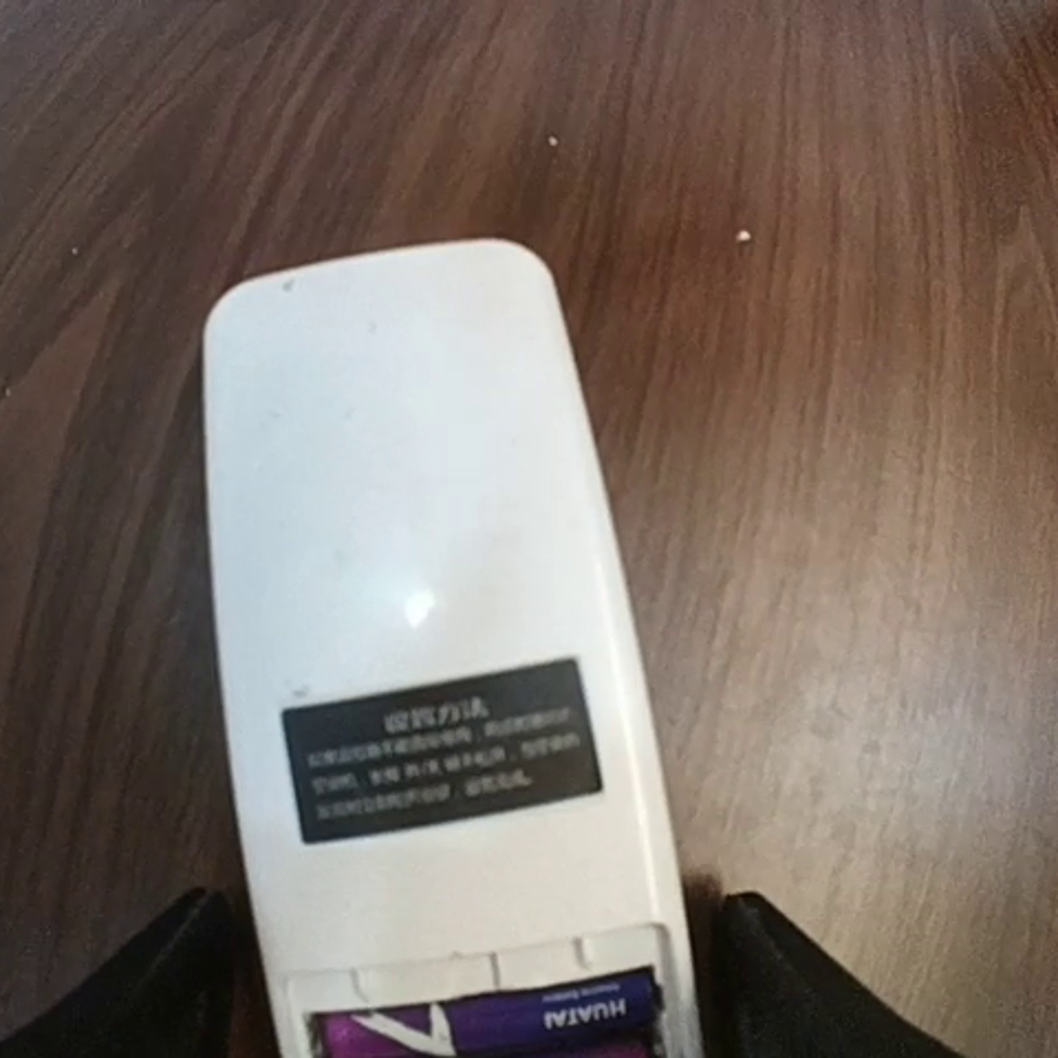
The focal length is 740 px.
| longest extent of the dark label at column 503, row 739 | 1.4 inches |
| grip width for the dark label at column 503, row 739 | 0.6 inches |
